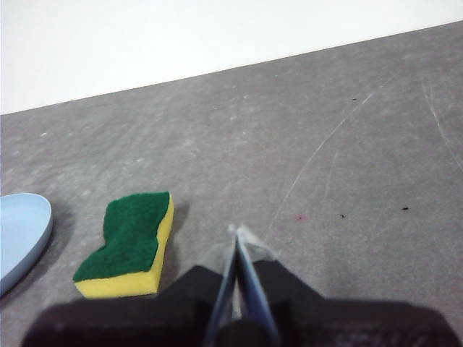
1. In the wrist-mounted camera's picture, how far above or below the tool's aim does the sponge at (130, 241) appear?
down by 84 mm
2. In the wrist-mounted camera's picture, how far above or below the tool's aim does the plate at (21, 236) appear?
down by 128 mm
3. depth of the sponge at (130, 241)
279 mm
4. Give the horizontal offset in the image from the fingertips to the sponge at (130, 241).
left by 91 mm
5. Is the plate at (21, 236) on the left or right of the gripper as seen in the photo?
left
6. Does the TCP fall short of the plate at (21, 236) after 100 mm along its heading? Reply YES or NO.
YES
